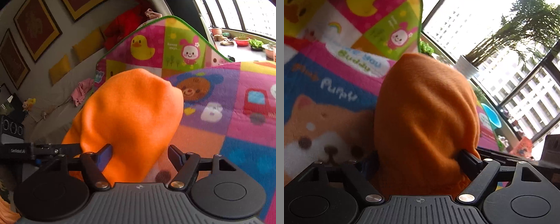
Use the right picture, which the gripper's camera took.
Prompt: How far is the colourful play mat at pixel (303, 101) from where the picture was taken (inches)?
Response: 6.4 in

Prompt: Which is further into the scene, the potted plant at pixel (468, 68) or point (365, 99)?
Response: the potted plant at pixel (468, 68)

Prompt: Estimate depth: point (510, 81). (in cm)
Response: 187.2 cm

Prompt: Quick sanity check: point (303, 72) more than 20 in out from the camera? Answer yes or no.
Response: no

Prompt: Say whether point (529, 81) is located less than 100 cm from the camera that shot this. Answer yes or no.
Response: no

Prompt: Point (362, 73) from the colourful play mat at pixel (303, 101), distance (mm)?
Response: 132 mm

